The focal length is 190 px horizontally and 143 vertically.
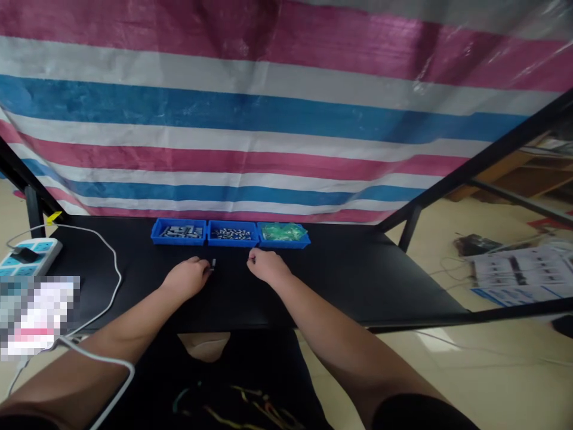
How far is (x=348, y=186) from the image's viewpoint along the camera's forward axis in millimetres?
622

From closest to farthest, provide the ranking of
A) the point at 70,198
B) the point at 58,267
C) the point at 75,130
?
1. the point at 75,130
2. the point at 58,267
3. the point at 70,198

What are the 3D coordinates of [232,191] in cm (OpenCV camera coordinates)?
(-15.0, -8.9, 52.0)

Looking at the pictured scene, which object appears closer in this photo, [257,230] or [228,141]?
[228,141]

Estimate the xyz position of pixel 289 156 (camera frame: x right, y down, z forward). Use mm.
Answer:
(3, -184, 477)

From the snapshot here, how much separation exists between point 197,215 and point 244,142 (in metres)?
0.331

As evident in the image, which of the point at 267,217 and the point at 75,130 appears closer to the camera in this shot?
the point at 75,130

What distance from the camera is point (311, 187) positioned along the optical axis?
57.6cm

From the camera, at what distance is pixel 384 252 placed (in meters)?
0.838

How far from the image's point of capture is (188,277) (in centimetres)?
33.6

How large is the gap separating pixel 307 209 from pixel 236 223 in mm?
252

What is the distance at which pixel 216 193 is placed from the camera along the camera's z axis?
504mm

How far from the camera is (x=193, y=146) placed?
0.359 metres

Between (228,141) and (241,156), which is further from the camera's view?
(241,156)

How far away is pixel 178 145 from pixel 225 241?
13.65 inches

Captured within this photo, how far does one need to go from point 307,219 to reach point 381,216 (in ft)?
0.976

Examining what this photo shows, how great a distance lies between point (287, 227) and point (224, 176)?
276 millimetres

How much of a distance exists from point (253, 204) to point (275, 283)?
0.309 meters

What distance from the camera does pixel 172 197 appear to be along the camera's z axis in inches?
18.04

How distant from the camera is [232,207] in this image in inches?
22.83

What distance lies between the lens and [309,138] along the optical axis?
45.2cm

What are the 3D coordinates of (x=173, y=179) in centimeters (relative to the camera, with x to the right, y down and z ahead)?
(-28.0, -12.2, 41.3)

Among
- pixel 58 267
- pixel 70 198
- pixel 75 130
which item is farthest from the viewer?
pixel 70 198
